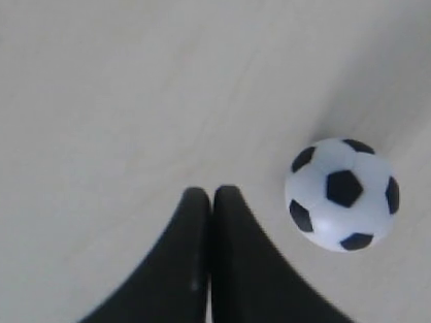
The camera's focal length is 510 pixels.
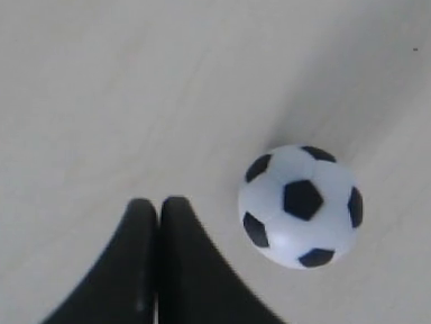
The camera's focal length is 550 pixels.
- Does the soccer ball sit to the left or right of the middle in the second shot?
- right
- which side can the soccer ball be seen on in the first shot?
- right
